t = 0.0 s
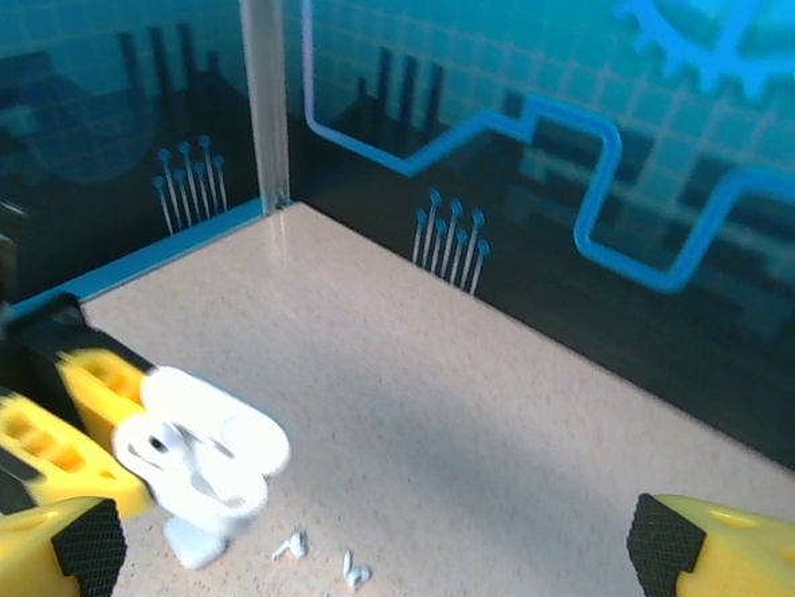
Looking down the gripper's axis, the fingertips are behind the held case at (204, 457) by 88 millimeters.
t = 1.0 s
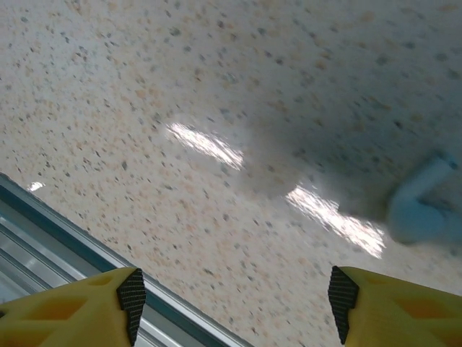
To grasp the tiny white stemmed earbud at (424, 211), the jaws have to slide right.
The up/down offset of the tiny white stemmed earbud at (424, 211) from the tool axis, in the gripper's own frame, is 17 millimeters up.
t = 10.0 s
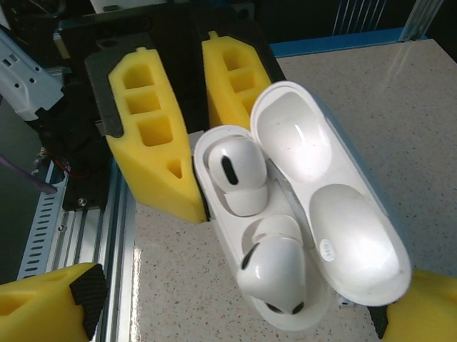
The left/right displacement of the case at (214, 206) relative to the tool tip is 6 millimeters to the left.
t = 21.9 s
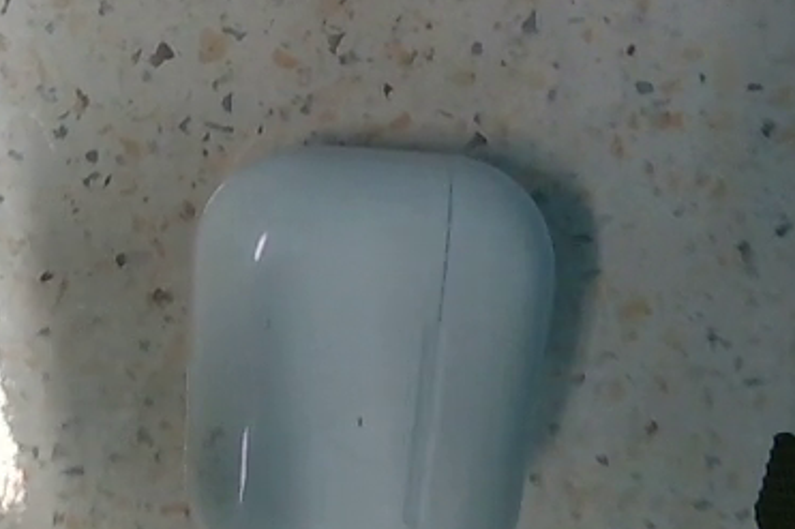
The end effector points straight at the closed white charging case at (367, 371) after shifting 2 millimeters to the right and 2 millimeters up.
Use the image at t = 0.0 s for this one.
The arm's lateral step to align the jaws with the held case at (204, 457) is 63 millimeters to the left.
